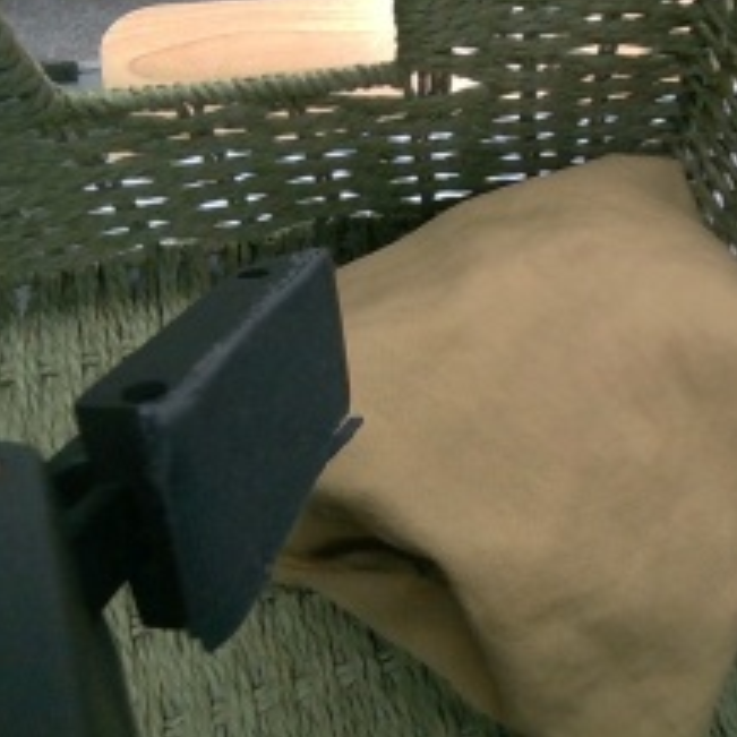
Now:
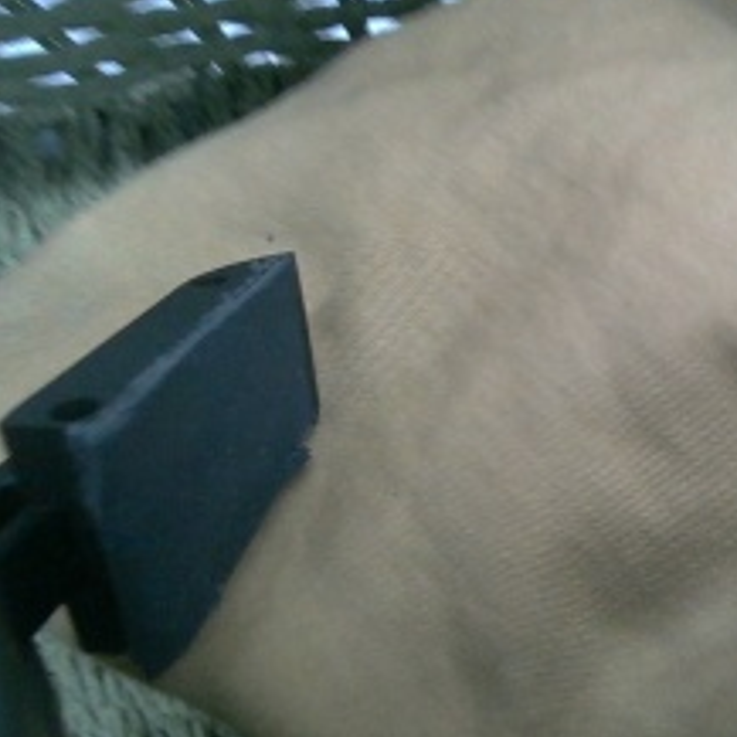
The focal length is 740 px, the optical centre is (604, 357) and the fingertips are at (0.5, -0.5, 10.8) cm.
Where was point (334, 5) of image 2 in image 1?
[416, 181]
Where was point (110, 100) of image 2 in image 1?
[259, 237]
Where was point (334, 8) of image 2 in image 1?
[416, 183]
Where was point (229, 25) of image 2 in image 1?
[346, 193]
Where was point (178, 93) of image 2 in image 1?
[303, 233]
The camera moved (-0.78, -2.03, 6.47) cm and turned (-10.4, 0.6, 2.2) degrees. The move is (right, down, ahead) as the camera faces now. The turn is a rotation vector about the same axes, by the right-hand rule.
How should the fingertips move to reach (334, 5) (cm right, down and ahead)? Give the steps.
Match in image 1: (416, 181)
Lens distortion: small
Without the rotation = (416, 181) rotated by (10.4, -0.6, -2.2) degrees = (386, 38)
Parallax in x = 386 - 334 = 52 px
Pixels from centre = 386 - 604 = -218 px
Depth = (focal length × move right - pixels from centre × move ahead) / parallax = (740 × (-0.78) - (-218) × 6.47) / 52 = (-577.2 - (-1410.46)) / 52 = 833.26 / 52 = 16.0 cm
Right of the camera = (x - centre x) × depth / focal length = (334 - 604) × 16.0 / 740 = -5.8 cm
Down from the camera = (y - centre y) × depth / focal length = (5 - 357) × 16.0 / 740 = -7.6 cm
Offset = (right, down, depth) - fingertips = (-5.8, -7.6, 16.0) - (0.5, -0.5, 10.8) = (-6.3, -7.1, 5.2) cm
Between the fingers? no
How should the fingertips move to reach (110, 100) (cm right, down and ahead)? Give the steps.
Match in image 1: (259, 237)
Lens distortion: small
Without the rotation = (259, 237) rotated by (10.4, -0.6, -2.2) degrees = (226, 107)
Parallax in x = 226 - 110 = 116 px
Pixels from centre = 226 - 604 = -378 px
Depth = (focal length × move right - pixels from centre × move ahead) / parallax = (740 × (-0.78) - (-378) × 6.47) / 116 = (-577.2 - (-2445.66)) / 116 = 1868.46 / 116 = 16.1 cm
Right of the camera ≈ -10.9 cm
Down from the camera ≈ -5.7 cm
Offset = (right, down, depth) - fingertips = (-10.9, -5.7, 16.1) - (0.5, -0.5, 10.8) = (-11.4, -5.2, 5.3) cm
Between the fingers? no
